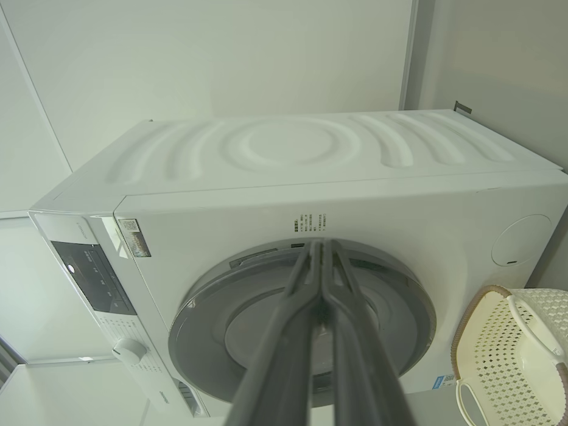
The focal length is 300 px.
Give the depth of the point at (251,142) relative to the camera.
52.0 centimetres
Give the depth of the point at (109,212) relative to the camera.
39.0 centimetres
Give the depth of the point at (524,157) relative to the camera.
44.8 centimetres
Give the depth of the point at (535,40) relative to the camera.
48.9 centimetres
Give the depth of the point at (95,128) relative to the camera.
97.0 centimetres
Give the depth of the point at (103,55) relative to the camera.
86.7 centimetres
